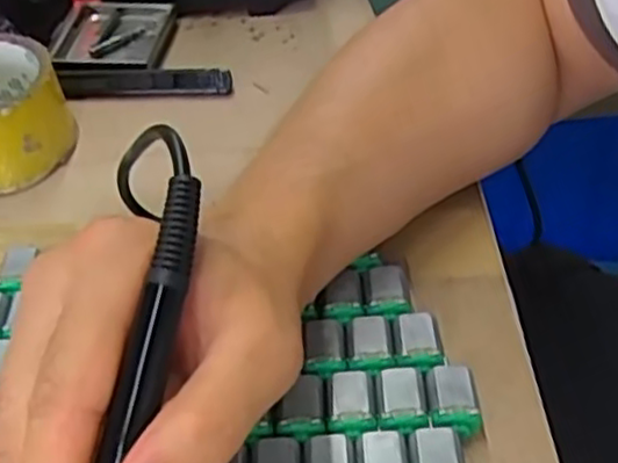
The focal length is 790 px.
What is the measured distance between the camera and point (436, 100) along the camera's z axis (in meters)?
0.348

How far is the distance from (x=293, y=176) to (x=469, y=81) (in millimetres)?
106

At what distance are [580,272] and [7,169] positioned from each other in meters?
0.369

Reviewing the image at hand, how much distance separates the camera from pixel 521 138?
38.0 cm

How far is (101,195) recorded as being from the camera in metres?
0.412

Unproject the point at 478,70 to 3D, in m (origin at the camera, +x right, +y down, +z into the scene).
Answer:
(0.077, -0.074, 0.363)

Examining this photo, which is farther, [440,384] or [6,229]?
[6,229]

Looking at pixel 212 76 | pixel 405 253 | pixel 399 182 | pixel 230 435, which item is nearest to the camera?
pixel 230 435

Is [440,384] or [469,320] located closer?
[440,384]

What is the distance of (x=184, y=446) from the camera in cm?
20.2

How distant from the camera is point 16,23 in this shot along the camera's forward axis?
49.1 centimetres

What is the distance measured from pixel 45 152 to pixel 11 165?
0.065 ft

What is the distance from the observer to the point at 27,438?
20.5cm

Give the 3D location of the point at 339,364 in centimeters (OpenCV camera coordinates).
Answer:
(1.2, 5.3, 31.3)

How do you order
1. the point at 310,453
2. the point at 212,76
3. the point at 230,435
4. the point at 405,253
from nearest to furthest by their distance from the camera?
the point at 230,435 < the point at 310,453 < the point at 405,253 < the point at 212,76

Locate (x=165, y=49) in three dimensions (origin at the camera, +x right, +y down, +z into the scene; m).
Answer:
(-0.092, -0.117, 0.510)

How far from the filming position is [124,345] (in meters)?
0.218

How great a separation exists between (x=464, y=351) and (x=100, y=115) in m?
0.265

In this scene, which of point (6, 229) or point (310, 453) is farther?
point (6, 229)

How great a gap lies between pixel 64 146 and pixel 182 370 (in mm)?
238

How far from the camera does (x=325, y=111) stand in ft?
1.107

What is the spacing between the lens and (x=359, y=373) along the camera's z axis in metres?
0.310

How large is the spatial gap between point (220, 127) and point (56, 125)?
88mm
